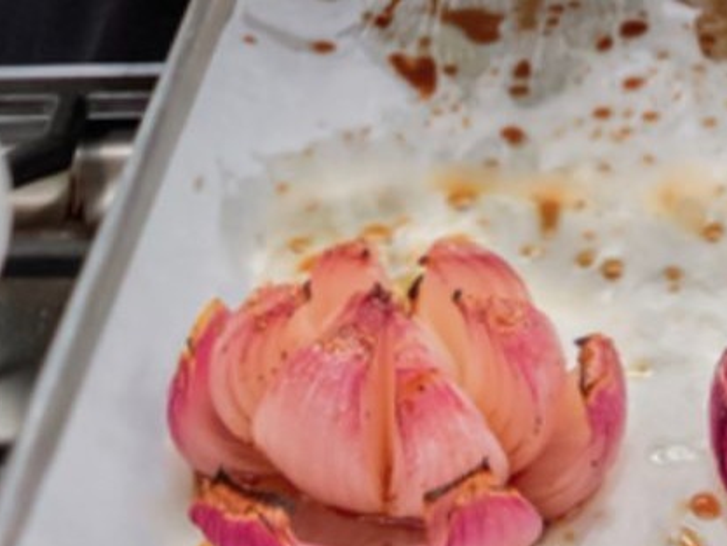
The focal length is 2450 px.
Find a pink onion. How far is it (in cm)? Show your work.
Position in the image: (391, 423)
Opposite edges: (175, 436), (625, 405)
Size in pixels = sqrt((625 - 175)^2 + (436 - 405)^2) = 451 px
Real size ≈ 12.3 cm
Distance = focal length * real size / size in pixels = 2450 * 12.3 / 451 = 66.8 cm
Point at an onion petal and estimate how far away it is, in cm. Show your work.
Position in the image: (333, 412)
Opposite edges: (319, 499), (354, 302)
Size in pixels = sqrt((354 - 319)^2 + (499 - 302)^2) = 200 px
Real size ≈ 5.4 cm
Distance = focal length * real size / size in pixels = 2450 * 5.4 / 200 = 66.2 cm
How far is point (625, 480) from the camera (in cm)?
70.6
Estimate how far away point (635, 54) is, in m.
0.837
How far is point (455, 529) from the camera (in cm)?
65.0
